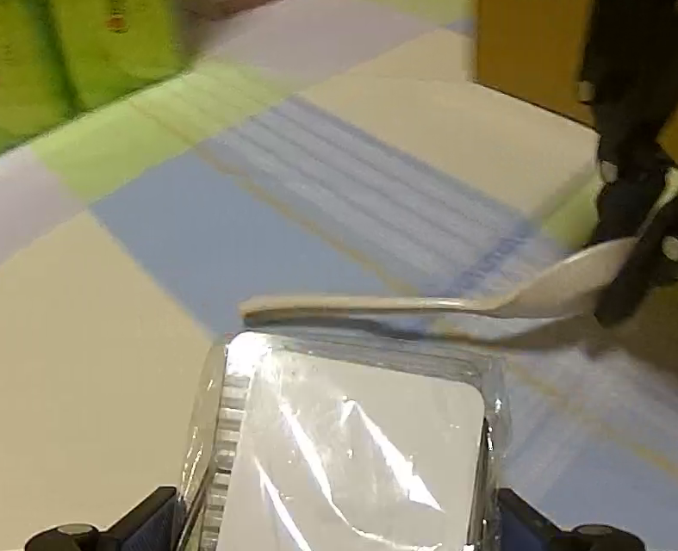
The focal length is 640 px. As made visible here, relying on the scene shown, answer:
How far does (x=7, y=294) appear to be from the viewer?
0.897 ft

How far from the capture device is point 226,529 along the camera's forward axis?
13.6 centimetres

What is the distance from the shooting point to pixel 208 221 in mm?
300

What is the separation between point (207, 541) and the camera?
0.445 feet

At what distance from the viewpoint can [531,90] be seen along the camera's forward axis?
1.180 ft

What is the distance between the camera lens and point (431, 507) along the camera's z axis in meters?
0.13

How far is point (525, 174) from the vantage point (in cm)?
31.5

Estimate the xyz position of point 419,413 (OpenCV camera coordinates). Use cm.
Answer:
(1.8, 3.1, 14.2)

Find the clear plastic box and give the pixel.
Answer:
(350,476)

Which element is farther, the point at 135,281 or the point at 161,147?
the point at 161,147

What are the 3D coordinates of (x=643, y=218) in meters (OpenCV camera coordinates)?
(0.109, -0.023, 0.214)

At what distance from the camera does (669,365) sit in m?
0.22

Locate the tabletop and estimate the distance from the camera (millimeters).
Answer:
(22,321), 260 millimeters

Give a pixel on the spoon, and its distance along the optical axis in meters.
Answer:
(427, 306), 0.244 meters

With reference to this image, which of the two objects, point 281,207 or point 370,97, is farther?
point 370,97

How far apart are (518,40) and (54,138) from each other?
11.22 inches

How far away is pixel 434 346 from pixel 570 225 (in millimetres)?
100

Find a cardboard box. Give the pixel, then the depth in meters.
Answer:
[531, 20], 0.331 meters

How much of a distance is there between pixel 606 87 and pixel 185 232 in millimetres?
192

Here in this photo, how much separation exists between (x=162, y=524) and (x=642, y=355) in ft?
0.61
